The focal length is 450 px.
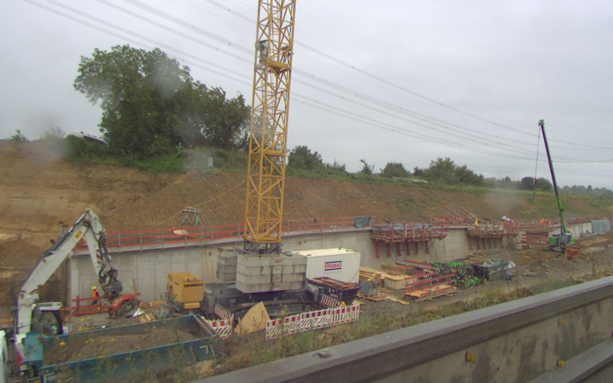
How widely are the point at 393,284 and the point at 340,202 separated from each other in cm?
1998

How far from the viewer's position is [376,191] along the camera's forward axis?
62966mm

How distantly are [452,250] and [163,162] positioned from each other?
37.5 meters

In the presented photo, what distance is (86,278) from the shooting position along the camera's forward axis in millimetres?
30809

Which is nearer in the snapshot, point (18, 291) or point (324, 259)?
point (18, 291)

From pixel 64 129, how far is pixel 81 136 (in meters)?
5.65

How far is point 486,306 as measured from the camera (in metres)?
30.9

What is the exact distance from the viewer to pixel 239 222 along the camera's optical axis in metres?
42.7

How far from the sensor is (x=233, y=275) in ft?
89.7

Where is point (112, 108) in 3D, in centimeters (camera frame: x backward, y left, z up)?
(-5352, 2278, 932)

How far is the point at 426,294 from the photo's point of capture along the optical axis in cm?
3202

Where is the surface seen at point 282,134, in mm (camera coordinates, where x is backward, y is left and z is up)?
(-27395, 1445, 3296)

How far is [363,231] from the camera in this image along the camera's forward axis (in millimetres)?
48432

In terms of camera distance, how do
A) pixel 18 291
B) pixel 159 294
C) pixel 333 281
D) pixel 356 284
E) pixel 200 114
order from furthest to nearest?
pixel 200 114 → pixel 356 284 → pixel 159 294 → pixel 333 281 → pixel 18 291

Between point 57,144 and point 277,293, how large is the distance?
38.9 m

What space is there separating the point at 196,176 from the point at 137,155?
44.6ft

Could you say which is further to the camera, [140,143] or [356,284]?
[140,143]

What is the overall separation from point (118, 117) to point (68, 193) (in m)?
12.7

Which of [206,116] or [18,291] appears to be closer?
[18,291]

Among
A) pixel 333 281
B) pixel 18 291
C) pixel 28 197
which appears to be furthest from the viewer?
pixel 28 197

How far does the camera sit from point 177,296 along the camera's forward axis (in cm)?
2408

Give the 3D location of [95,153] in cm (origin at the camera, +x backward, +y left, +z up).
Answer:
(-5555, 2587, 450)

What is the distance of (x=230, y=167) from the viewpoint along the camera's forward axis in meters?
51.6
